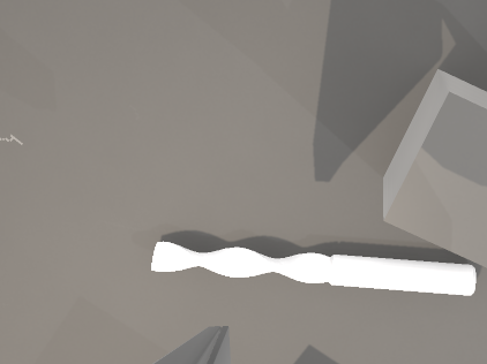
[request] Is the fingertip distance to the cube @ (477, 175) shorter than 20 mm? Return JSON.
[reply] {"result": false}
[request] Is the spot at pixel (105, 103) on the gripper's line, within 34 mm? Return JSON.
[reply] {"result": false}
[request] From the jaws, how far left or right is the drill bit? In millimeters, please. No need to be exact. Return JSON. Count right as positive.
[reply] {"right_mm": -12}
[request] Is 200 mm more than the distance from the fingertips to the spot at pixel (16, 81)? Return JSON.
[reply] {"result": true}
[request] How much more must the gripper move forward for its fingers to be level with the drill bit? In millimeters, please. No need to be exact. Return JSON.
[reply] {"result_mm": 44}
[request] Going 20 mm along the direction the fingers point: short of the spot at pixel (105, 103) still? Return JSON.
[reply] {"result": true}
